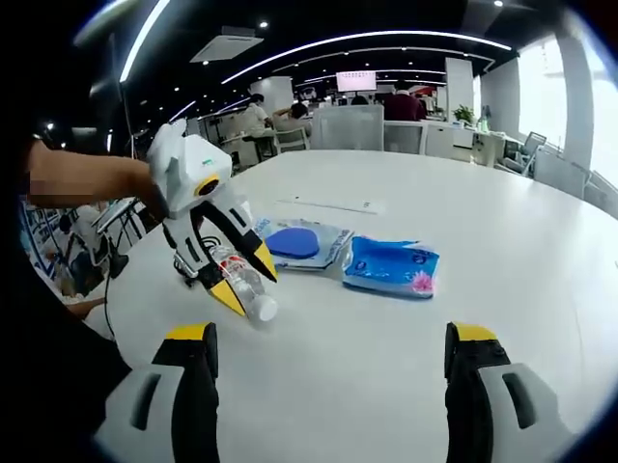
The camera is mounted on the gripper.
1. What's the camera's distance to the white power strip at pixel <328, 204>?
529mm.
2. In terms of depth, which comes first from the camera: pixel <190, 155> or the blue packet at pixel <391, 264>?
Pixel <190, 155>.
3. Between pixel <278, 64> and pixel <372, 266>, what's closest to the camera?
Pixel <372, 266>.
